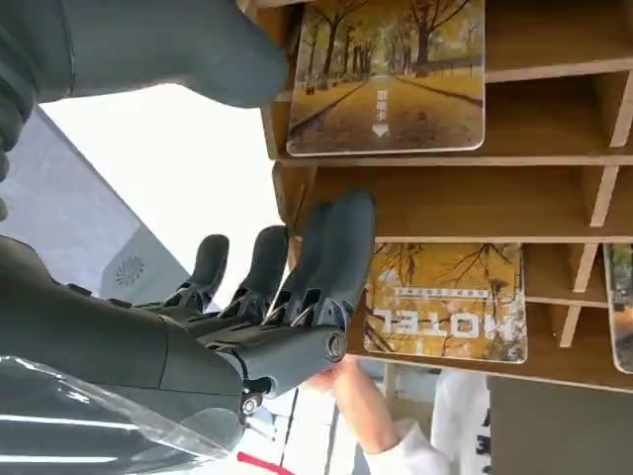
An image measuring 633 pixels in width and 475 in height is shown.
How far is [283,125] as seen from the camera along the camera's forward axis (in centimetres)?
13.5

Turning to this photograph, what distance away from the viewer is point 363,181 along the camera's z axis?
15.7cm

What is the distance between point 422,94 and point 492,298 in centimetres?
7.3

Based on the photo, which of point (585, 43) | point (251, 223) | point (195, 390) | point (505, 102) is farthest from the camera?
point (251, 223)

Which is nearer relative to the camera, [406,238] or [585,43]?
[585,43]

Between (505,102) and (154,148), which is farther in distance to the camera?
(154,148)

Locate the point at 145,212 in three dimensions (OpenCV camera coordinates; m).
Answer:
(-0.157, -0.023, 0.384)

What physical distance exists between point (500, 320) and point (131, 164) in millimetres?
289

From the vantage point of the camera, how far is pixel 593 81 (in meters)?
0.131

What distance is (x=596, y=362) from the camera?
15.3 centimetres

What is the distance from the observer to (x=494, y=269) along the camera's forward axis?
14.8 cm

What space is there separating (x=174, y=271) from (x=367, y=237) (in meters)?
1.172

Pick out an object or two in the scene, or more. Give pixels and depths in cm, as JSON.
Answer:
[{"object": "card marked HOTEL", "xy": [450, 302], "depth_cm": 14.8}]

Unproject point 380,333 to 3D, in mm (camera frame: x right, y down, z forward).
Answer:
(22, 34, 151)

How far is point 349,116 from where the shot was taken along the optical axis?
11.7 centimetres

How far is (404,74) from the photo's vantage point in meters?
0.116

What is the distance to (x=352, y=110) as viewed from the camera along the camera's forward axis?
11.7cm
